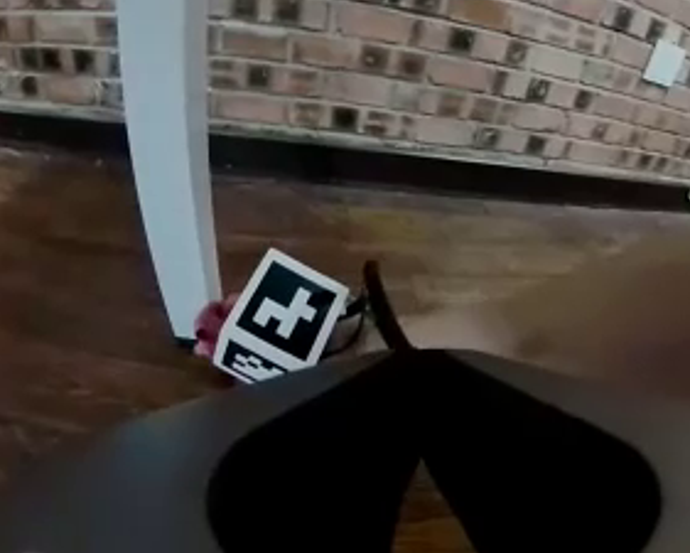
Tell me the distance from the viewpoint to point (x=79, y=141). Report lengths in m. 0.651 m.
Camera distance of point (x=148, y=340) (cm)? 45.8 cm.
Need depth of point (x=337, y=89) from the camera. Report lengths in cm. 58.8 cm.
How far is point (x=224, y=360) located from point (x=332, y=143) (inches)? 19.5 in.
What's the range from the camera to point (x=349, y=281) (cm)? 56.3 cm.
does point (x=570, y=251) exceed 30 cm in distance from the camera Yes.
